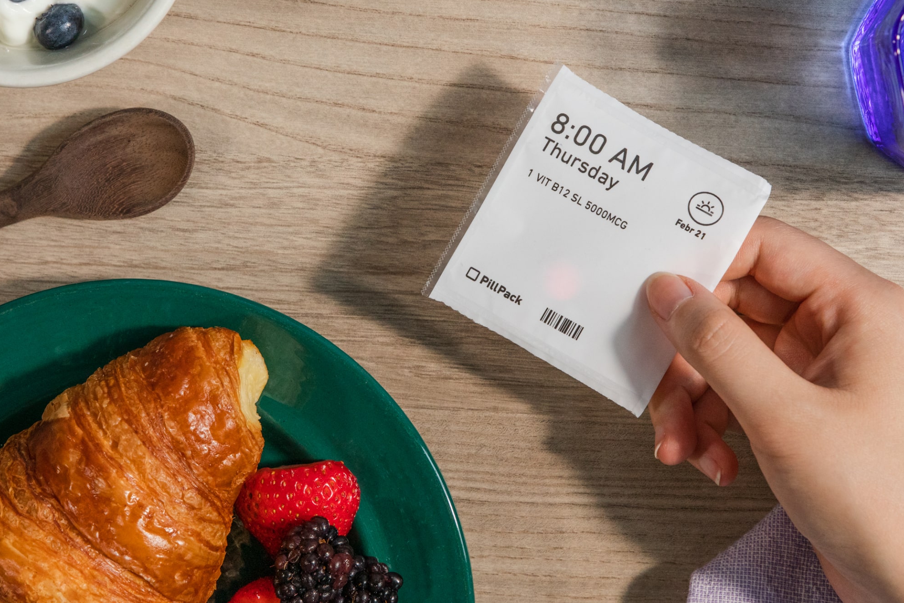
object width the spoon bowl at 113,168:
3.2 cm
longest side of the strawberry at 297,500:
3.7 cm
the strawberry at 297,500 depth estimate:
27.6 cm
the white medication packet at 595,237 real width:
7.7 cm
